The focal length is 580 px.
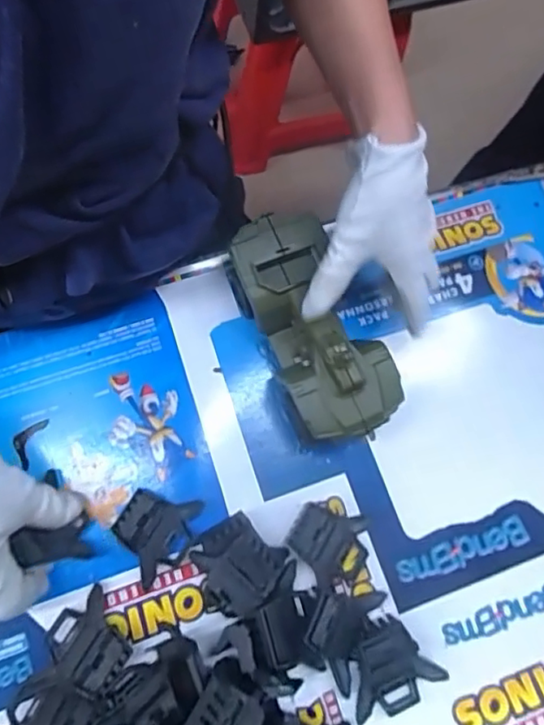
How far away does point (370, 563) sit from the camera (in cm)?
47.6

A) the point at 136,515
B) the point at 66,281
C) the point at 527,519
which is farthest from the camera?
the point at 527,519

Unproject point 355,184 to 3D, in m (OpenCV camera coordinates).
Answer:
(0.055, -0.120, 0.377)

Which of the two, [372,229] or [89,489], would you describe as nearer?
[372,229]

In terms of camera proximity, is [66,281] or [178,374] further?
[178,374]

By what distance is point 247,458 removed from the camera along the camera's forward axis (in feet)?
1.58

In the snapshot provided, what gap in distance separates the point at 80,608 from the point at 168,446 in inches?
4.93

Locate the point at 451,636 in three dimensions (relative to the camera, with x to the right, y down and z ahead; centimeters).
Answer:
(12.7, 19.2, 47.9)

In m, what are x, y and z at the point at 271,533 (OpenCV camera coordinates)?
(-0.003, 0.124, 0.471)

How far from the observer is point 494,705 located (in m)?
0.47

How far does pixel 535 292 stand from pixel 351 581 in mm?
295

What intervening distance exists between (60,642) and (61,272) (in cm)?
26.4

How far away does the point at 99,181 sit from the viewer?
28.7cm

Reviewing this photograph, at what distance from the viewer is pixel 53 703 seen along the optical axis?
0.42 m

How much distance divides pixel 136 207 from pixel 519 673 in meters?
0.43

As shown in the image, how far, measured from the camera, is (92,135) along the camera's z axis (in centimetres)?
24.1

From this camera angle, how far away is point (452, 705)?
470 millimetres

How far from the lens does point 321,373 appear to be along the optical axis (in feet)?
1.43

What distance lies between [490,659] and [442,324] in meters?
0.26

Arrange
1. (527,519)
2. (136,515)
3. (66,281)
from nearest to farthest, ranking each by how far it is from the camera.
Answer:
(66,281)
(136,515)
(527,519)

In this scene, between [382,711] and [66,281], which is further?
[382,711]

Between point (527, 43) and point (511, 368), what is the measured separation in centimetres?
136.7

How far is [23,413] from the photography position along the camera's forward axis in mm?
462
